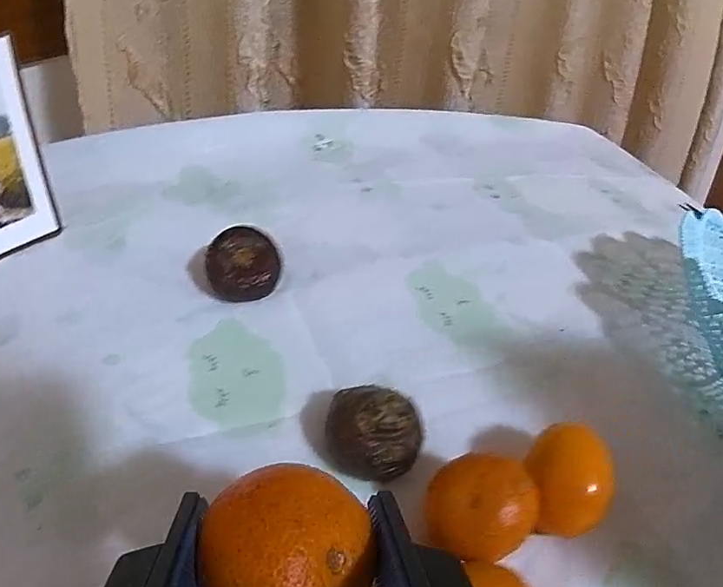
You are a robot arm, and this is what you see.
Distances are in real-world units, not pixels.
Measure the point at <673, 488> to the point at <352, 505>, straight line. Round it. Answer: approximately 18 cm
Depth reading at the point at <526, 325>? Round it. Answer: approximately 28 cm
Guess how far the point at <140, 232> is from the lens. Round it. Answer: approximately 31 cm
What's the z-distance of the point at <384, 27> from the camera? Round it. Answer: approximately 70 cm
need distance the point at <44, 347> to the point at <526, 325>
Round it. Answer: approximately 25 cm
